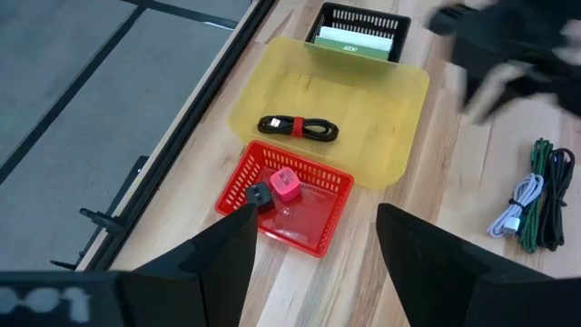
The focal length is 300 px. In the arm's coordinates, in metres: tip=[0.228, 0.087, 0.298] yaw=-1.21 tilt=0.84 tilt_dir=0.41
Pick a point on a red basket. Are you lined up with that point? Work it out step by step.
Red basket: at (301, 222)
Spot straight below the gripper: (316, 293)
Offset right in the picture ≈ -0.017 m
Offset up in the picture ≈ 0.093 m
Picture right, in the arm's axes = (cos(yaw), sin(yaw)) = (cos(-1.21), sin(-1.21)) = (0.353, -0.936)
Picture up, in the arm's axes = (-sin(yaw), cos(yaw)) = (0.936, 0.353)
Move = offset right · picture right + offset up · picture up = -0.017 · (0.353, -0.936) + 0.093 · (0.936, 0.353) = (0.081, 0.049) m
New position = tip + move = (0.228, 0.087) + (0.081, 0.049) = (0.309, 0.136) m
Length of the move = √(0.081² + 0.049²) = 0.095 m
Lined up (within 0.02 m)? 0.095 ≥ 0.02, so no
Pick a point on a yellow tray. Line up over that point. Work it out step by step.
Yellow tray: at (313, 81)
Spot straight below the gripper: (316, 293)
Offset right in the picture ≈ 0.009 m
Offset up in the picture ≈ 0.346 m
Picture right, in the arm's axes = (cos(yaw), sin(yaw)) = (cos(-1.21), sin(-1.21)) = (0.353, -0.936)
Picture up, in the arm's axes = (-sin(yaw), cos(yaw)) = (0.936, 0.353)
Move = offset right · picture right + offset up · picture up = 0.009 · (0.353, -0.936) + 0.346 · (0.936, 0.353) = (0.327, 0.114) m
New position = tip + move = (0.228, 0.087) + (0.327, 0.114) = (0.555, 0.201) m
Length of the move = √(0.327² + 0.114²) = 0.346 m
Lined up already (within 0.02 m)? 0.346 ≥ 0.02, so no
